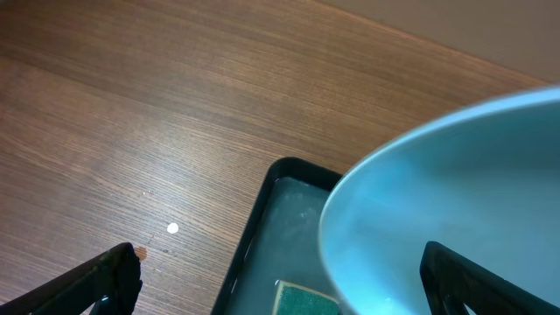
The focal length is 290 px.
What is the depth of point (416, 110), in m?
0.373
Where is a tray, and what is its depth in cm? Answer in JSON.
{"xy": [276, 253], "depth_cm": 29.1}
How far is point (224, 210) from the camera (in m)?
0.306
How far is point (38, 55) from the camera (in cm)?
36.0
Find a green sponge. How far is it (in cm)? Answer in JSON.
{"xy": [300, 301], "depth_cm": 27.2}
